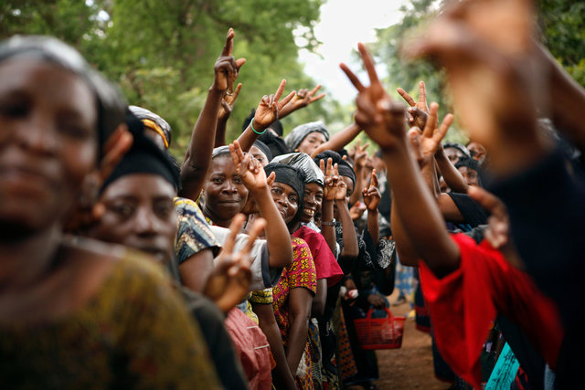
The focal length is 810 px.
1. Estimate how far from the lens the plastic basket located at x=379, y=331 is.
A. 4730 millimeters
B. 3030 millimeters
A.
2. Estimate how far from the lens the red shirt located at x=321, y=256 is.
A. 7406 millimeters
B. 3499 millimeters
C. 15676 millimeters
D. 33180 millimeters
B.
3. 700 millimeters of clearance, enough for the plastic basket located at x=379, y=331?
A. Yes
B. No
A.
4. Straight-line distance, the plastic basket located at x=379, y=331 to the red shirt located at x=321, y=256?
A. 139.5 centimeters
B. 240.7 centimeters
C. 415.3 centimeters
A.
